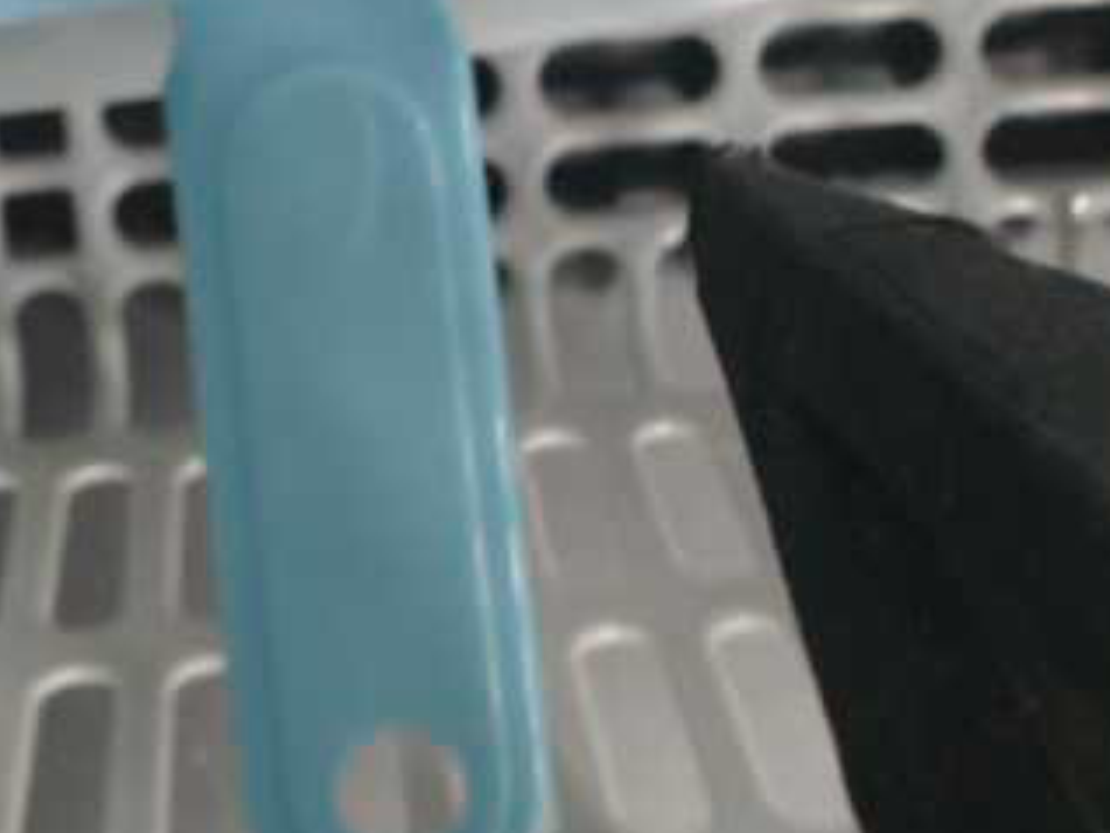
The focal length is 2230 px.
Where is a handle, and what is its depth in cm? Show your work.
Position in the image: (344, 449)
Edge pixels: (205, 416), (504, 383)
Size in pixels = √((504 - 205)² + (416 - 383)²) = 301 px
True size ≈ 2.4 cm
Depth = focal length · true size / size in pixels = 2230 · 2.4 / 301 = 17.8 cm
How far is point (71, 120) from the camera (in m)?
0.261
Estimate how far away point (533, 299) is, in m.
0.284
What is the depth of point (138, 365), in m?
0.272
